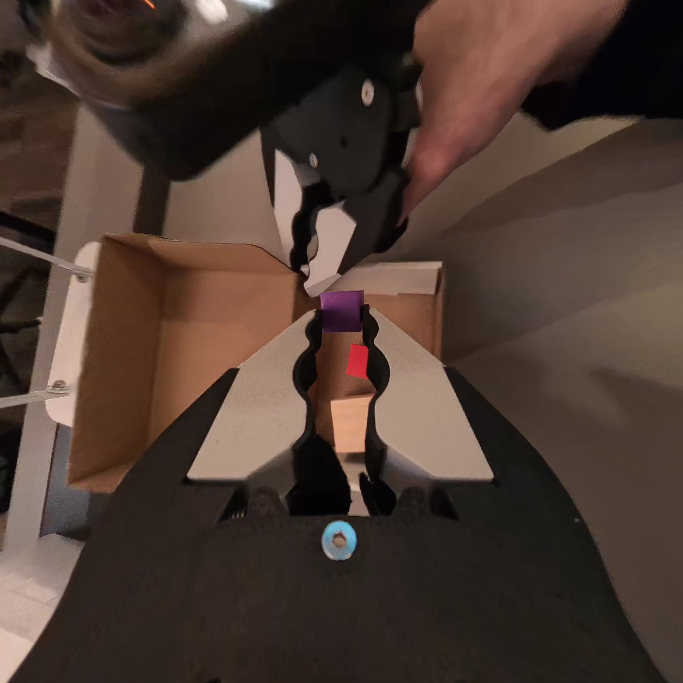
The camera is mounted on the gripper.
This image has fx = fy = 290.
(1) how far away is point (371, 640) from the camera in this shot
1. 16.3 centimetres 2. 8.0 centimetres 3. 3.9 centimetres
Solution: 3
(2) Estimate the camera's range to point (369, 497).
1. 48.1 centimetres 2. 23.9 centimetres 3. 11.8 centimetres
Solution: 2
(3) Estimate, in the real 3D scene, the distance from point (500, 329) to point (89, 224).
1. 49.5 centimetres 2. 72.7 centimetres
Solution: 1
